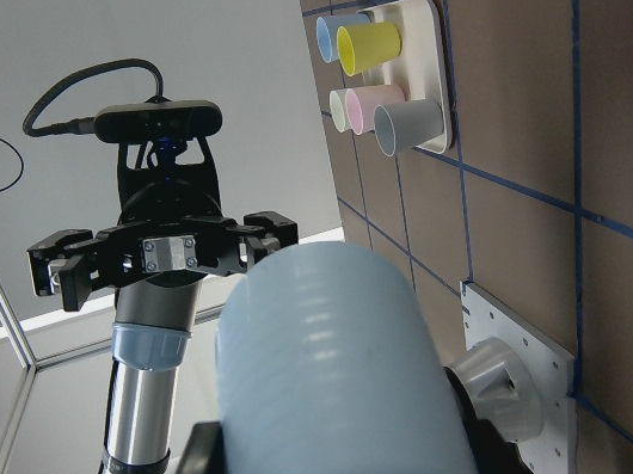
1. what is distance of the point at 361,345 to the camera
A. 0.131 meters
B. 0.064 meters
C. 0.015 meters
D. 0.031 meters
A.
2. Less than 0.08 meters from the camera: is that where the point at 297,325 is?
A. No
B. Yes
A.
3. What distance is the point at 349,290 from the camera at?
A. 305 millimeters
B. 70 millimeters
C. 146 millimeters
C.
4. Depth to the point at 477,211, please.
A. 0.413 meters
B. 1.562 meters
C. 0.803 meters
C.
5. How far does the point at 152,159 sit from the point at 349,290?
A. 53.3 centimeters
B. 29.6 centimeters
B.
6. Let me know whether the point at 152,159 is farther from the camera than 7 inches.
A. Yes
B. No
A.
